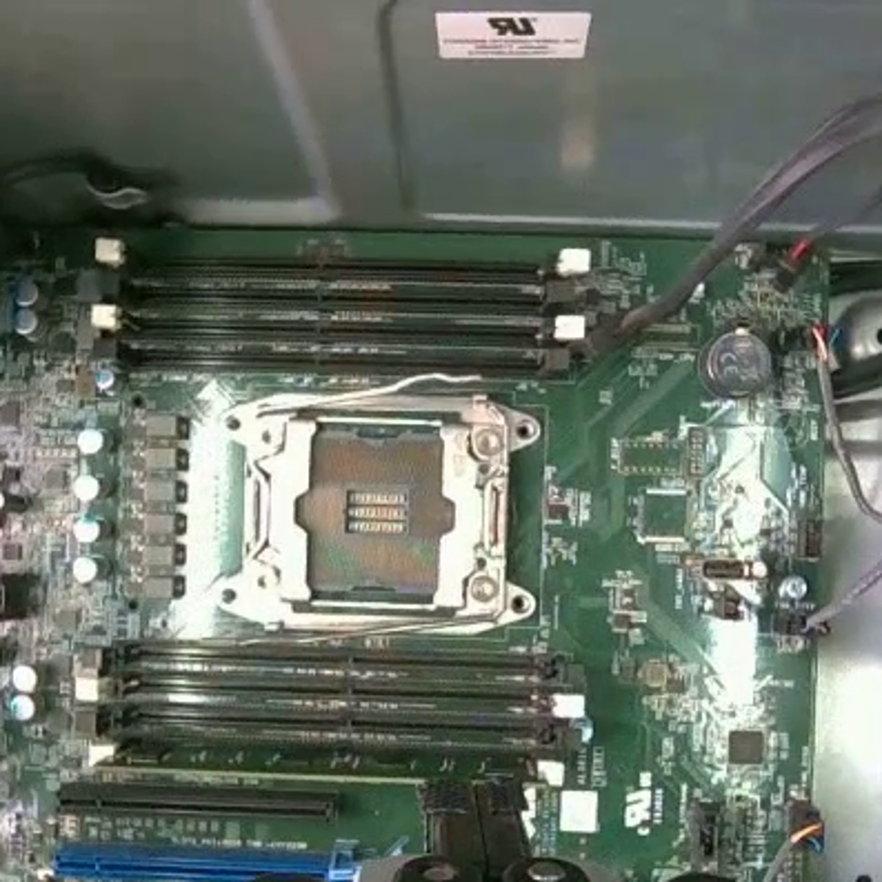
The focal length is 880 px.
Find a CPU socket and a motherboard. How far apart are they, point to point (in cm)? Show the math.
CPU socket: at (376, 489), depth ~ 28.4 cm
Motherboard: at (323, 538), depth ~ 28.4 cm
Gap across the image ~ 2.3 cm
Depth gap = 28.4 - 28.4 = 0.0 cm
Total distance = sqrt(gap across the image**2 + depth gap**2) = sqrt(2.3**2 + 0.0**2) = 2.3 cm
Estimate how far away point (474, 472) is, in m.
0.282
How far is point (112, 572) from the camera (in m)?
0.289
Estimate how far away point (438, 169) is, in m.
0.246
